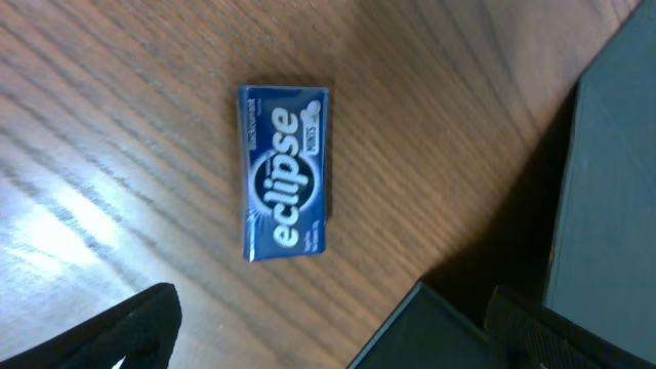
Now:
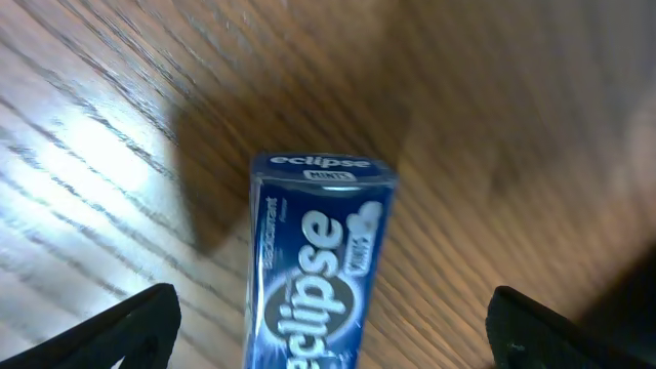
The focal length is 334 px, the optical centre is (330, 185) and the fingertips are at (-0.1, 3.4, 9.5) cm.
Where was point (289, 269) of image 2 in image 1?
[268, 151]
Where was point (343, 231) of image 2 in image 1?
[299, 121]
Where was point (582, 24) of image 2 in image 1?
out of view
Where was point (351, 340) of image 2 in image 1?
[317, 211]
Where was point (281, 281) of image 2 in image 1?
[263, 159]
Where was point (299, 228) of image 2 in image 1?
[270, 119]
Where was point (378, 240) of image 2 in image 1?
[321, 127]
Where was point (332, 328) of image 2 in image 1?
[303, 200]
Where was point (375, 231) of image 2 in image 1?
[318, 121]
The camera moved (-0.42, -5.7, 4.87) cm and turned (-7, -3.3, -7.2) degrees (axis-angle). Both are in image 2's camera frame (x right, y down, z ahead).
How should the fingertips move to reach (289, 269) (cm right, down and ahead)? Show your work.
Same point in image 1: (268, 151)
Lens distortion: small
Without the rotation = (268, 151) rotated by (7, 3.3, 7.2) degrees = (294, 103)
Shift in y = 103 - 269 = -166 px
Pixels from centre = 103 - 185 = -82 px
Depth = (focal length · move down - pixels from centre · move ahead) / shift = (334 · (-5.7) - (-82) · 4.87) / (-166) = (-1903.8 - (-399.34)) / (-166) = -1504.46 / (-166) = 9.1 cm
Right of the camera = (x - centre x) · depth / focal length = (289 - 330) · 9.1 / 334 = -1.1 cm
Down from the camera = (y - centre y) · depth / focal length = (269 - 185) · 9.1 / 334 = 2.3 cm
Offset = (right, down, depth) - fingertips = (-1.1, 2.3, 9.1) - (-0.1, 3.4, 9.5) = (-1.0, -1.1, -0.4) cm
Between the fingers? maybe
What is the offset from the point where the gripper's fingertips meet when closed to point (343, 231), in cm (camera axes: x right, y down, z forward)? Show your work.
Same point in image 1: (299, 121)
Lens distortion: small
Without the rotation = (299, 121) rotated by (7, 3.3, 7.2) degrees = (329, 76)
Shift in y = 76 - 231 = -155 px
Pixels from centre = 76 - 185 = -109 px
Depth = (focal length · move down - pixels from centre · move ahead) / shift = (334 · (-5.7) - (-109) · 4.87) / (-155) = (-1903.8 - (-530.83)) / (-155) = -1372.97 / (-155) = 8.9 cm
Right of the camera = (x - centre x) · depth / focal length = (343 - 330) · 8.9 / 334 = 0.3 cm
Down from the camera = (y - centre y) · depth / focal length = (231 - 185) · 8.9 / 334 = 1.2 cm
Offset = (right, down, depth) - fingertips = (0.3, 1.2, 8.9) - (-0.1, 3.4, 9.5) = (0.4, -2.2, -0.6) cm
Between the fingers? no
